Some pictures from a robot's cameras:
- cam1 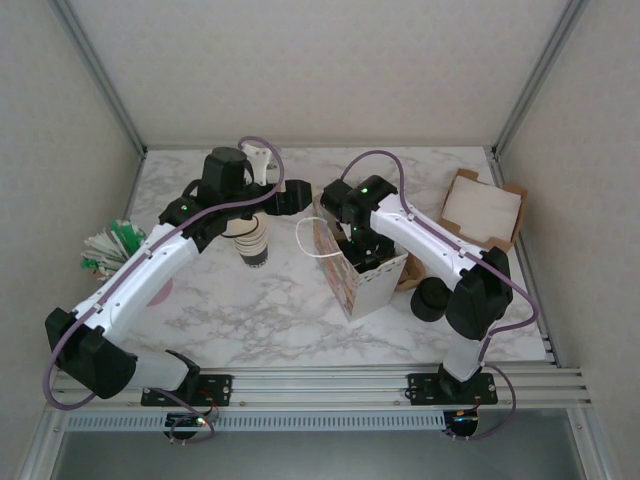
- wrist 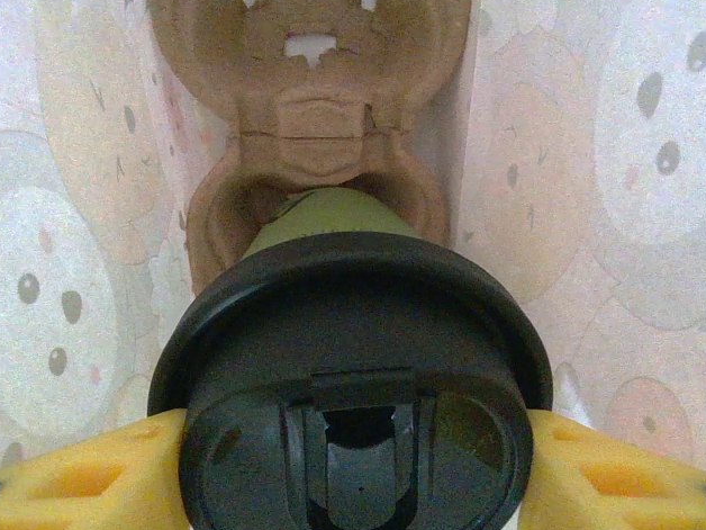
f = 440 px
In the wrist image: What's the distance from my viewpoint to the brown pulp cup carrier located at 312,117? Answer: 6.2 in
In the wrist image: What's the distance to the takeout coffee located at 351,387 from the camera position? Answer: 2.5 in
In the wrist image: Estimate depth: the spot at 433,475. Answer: 3.0 in
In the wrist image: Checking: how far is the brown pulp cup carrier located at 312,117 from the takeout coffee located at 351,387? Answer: 4.7 in
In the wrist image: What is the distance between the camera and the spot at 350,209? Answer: 5.0 in
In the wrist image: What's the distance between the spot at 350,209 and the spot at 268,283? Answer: 2.1 in
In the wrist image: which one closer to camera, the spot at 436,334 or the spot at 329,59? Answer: the spot at 436,334
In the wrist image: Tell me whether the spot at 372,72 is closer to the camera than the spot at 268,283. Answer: no
